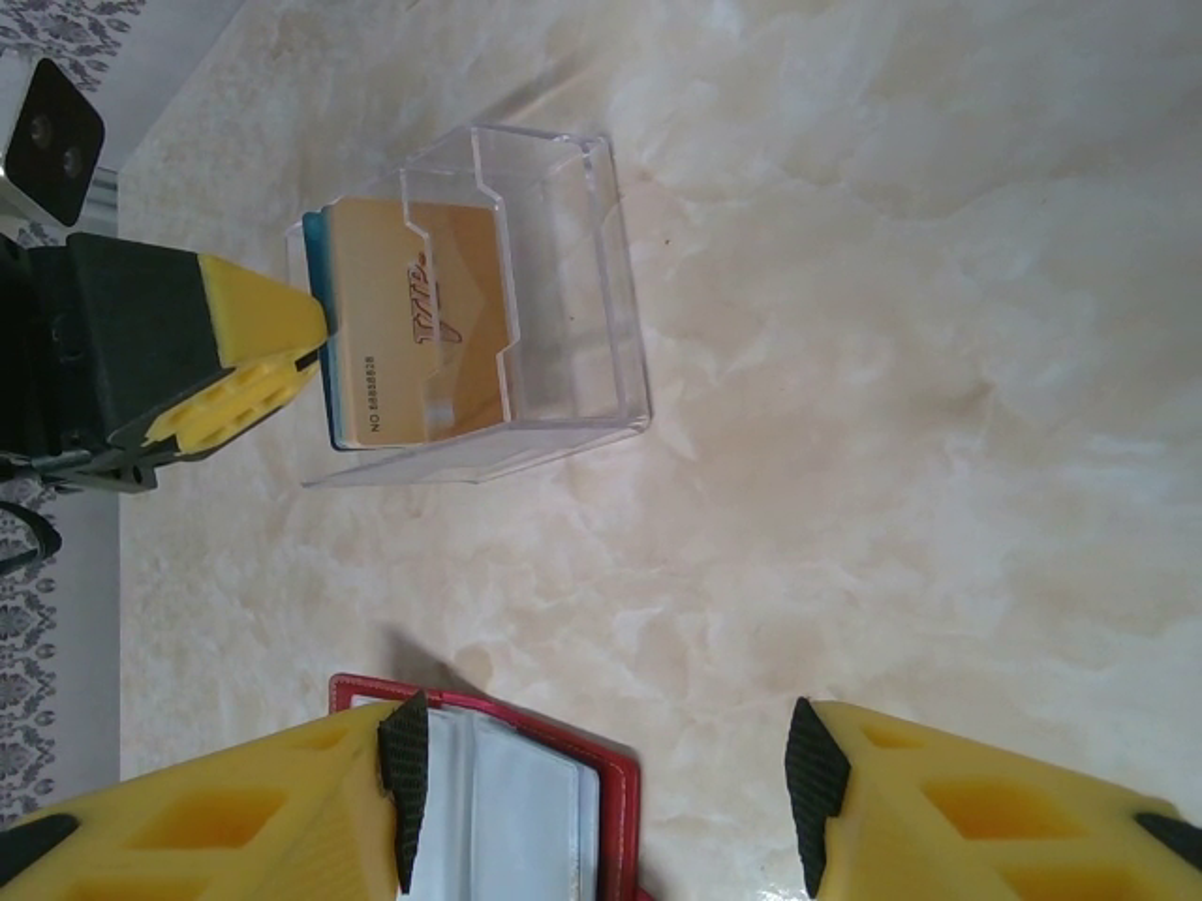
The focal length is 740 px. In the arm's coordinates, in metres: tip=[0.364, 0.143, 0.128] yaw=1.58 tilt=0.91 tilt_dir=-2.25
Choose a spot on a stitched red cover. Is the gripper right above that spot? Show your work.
Stitched red cover: pixel (615, 768)
Going straight down, the gripper lands at: (945, 630)
Offset right in the image ≈ -0.105 m
Offset up in the image ≈ -0.055 m
Image right, in the arm's axes = (cos(yaw), sin(yaw)) = (cos(1.58), sin(1.58)) = (-0.009, 1.000)
Image up, in the arm's axes = (-sin(yaw), cos(yaw)) = (-1.000, -0.009)
Move = offset right × image right + offset up × image up = -0.105 × (-0.009, 1.000) + (-0.055) × (-1.000, -0.009) = (0.056, -0.105) m
New position = tip + move = (0.364, 0.143) + (0.056, -0.105) = (0.420, 0.038) m
Length of the move = √(0.056² + (-0.105)²) = 0.119 m
Lined up (within 0.02 m)? 0.119 ≥ 0.02, so no
